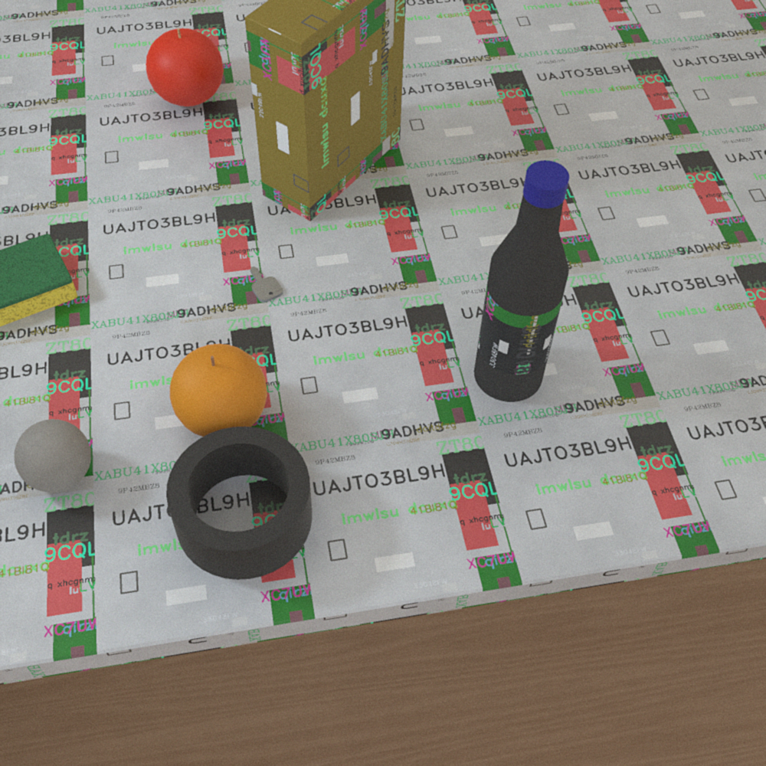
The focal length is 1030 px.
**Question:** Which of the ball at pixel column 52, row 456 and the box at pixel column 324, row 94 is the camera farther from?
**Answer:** the box

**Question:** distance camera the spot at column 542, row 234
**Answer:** about 0.733 m

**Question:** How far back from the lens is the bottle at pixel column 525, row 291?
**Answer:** about 0.765 m

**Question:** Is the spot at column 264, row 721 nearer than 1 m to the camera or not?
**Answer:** no

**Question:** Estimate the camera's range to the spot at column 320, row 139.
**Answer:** about 0.936 m

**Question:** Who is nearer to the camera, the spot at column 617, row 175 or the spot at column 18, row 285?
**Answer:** the spot at column 18, row 285

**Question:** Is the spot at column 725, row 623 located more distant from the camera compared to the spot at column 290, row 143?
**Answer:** yes

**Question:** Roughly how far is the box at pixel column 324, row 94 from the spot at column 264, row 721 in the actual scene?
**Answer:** about 1.019 m

